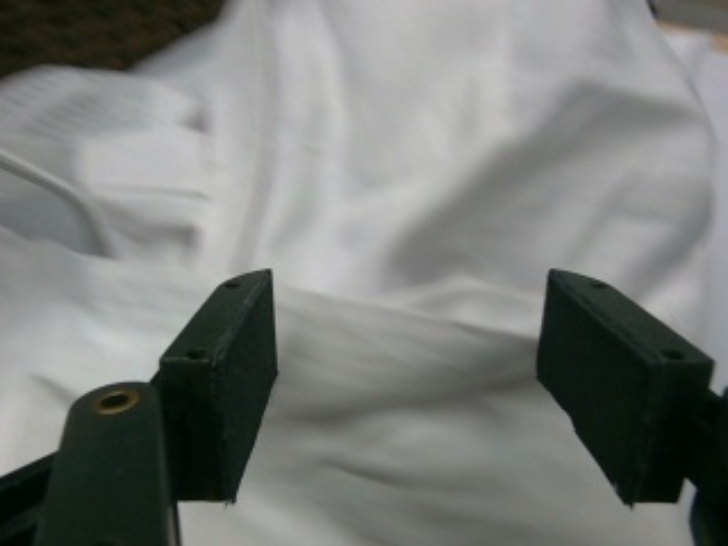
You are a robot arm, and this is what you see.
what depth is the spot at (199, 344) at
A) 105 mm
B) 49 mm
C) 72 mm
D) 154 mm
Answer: C) 72 mm
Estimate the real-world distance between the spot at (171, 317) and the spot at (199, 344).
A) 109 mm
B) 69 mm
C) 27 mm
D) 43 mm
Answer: A) 109 mm
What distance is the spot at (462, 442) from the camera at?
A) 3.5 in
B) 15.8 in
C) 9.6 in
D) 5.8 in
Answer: D) 5.8 in
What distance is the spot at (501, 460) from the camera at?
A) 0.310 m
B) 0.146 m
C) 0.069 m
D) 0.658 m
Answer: B) 0.146 m
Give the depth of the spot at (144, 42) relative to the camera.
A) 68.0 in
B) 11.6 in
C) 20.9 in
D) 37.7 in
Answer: B) 11.6 in
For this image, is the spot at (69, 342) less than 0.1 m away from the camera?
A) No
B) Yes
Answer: A) No
